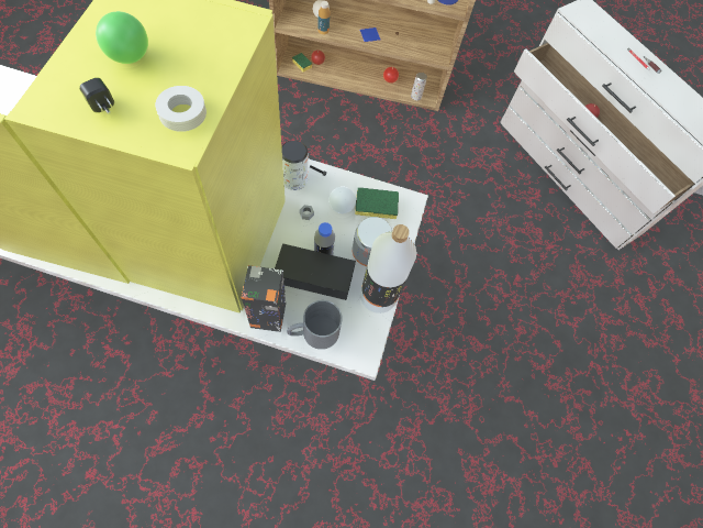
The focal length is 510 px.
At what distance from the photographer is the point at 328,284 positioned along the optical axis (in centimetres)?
115.5

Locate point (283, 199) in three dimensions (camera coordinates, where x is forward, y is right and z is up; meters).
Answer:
(1.272, -0.168, 0.160)

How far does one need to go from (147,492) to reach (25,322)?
77.4 centimetres

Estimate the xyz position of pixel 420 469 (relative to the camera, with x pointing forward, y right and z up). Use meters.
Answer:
(1.769, 0.237, -0.708)

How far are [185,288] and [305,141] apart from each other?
137.4 cm

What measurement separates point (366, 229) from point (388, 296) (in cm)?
17.1

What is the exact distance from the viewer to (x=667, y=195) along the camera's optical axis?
5.776ft

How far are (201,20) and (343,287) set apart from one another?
603 millimetres

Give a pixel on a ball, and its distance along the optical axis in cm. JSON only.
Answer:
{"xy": [122, 37], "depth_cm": 68.2}

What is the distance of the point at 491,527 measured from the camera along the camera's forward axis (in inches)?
67.29

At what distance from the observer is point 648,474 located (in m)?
1.824

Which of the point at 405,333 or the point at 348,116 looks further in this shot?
the point at 348,116

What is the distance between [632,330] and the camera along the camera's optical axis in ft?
6.755

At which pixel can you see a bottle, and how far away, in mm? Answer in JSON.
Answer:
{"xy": [388, 270], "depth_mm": 975}

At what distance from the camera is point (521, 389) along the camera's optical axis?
6.291ft

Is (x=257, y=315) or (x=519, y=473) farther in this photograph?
(x=519, y=473)

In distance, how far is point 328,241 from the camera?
115.5 cm

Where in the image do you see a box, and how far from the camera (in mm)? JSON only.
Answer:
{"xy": [264, 298], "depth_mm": 979}

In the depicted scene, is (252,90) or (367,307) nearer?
(252,90)

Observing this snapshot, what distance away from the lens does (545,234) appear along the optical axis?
2.219 m
